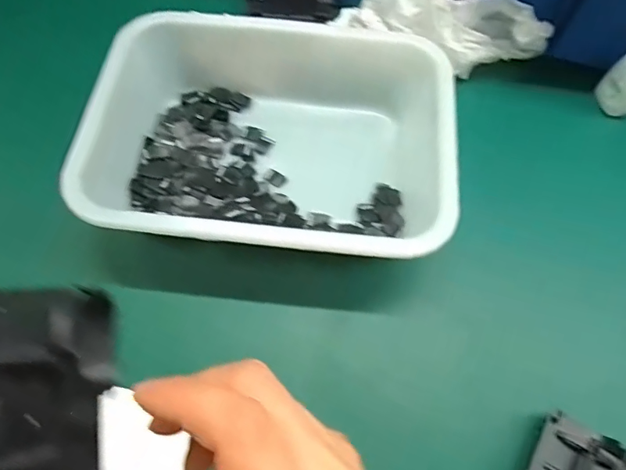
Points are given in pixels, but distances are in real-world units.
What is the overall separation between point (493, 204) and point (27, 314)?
323mm

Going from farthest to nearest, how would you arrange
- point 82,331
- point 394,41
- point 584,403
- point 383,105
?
point 383,105 → point 394,41 → point 584,403 → point 82,331

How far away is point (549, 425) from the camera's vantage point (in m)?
0.28

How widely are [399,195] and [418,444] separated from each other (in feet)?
0.58

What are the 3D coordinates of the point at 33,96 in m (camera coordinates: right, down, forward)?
(-0.398, -0.197, 0.669)

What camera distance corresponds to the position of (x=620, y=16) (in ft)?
1.25

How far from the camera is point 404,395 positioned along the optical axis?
0.31 meters

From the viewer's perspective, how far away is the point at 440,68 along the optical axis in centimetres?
34.5

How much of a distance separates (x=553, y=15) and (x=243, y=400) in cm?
40.0

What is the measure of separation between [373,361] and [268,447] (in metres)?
0.19

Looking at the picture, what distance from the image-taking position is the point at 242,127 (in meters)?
0.39

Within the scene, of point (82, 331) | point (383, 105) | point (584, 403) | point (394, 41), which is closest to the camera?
point (82, 331)

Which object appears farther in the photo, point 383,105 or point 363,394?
point 383,105

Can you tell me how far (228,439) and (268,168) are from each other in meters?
0.26

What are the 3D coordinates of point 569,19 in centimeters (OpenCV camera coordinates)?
(21.0, -17.6, 39.0)

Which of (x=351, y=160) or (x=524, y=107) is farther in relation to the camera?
(x=524, y=107)

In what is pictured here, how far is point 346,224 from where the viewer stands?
35.1 centimetres

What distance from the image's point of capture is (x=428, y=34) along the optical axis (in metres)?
0.39

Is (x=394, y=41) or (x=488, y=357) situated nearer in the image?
(x=488, y=357)

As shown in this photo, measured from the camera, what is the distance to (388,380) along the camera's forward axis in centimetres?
31.3

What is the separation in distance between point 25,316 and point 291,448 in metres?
0.10

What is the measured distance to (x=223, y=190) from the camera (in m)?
0.36

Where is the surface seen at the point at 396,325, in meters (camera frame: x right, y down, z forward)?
(0.057, 0.062, 0.321)
